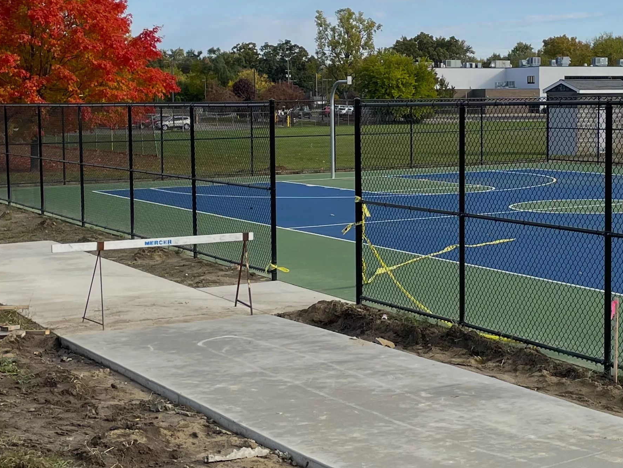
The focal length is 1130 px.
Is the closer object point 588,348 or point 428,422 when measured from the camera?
point 428,422

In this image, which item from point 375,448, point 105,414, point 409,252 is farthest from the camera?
point 409,252

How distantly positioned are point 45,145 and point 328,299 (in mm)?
17935

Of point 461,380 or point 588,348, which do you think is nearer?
point 461,380

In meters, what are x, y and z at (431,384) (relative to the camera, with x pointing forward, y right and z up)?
(9.97, 1.06, -1.33)

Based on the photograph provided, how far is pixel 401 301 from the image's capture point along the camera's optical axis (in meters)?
14.9

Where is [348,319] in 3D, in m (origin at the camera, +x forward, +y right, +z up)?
(12.85, 0.43, -0.97)

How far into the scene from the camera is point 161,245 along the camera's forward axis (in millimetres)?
15303

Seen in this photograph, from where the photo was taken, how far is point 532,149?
148 feet

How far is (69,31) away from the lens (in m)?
40.7

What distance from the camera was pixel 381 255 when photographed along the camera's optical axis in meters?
19.4

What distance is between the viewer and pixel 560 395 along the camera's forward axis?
9.68 m

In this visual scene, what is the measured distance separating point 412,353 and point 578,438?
3383 millimetres

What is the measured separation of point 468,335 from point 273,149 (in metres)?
5.44

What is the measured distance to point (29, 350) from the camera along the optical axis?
1253 centimetres

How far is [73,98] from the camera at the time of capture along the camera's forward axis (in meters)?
40.4

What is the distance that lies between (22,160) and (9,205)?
248 centimetres

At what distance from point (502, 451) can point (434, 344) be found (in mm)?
3815

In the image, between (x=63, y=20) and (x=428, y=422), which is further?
(x=63, y=20)

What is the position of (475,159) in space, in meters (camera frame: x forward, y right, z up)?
(40.38, 5.89, 2.66)

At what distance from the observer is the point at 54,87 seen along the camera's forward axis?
4066 cm

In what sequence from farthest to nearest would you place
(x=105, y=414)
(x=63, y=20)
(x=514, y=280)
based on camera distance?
1. (x=63, y=20)
2. (x=514, y=280)
3. (x=105, y=414)

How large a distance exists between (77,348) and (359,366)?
3342 mm
